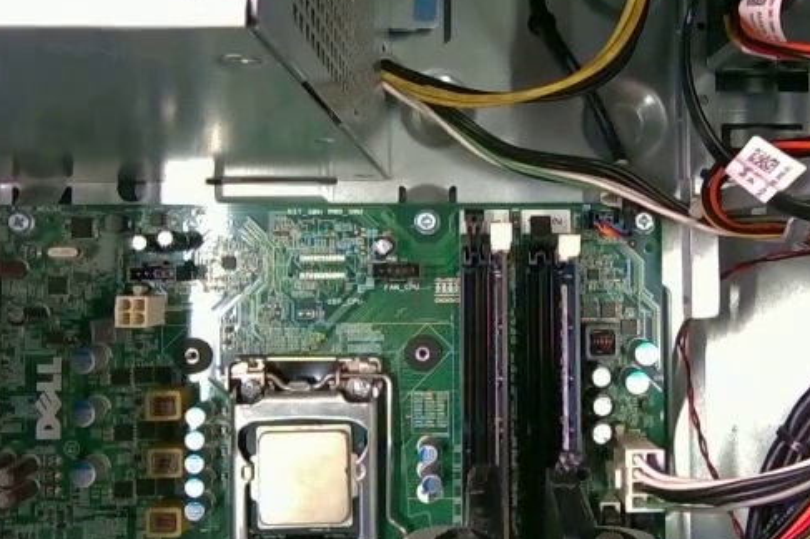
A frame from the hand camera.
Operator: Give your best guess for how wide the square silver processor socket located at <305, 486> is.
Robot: 3.1 centimetres.
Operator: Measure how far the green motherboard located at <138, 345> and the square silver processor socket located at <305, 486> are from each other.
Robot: 7.2 centimetres.
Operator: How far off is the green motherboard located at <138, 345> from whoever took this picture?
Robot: 21.5 centimetres.
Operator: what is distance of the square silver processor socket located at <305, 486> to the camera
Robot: 21.0 centimetres.
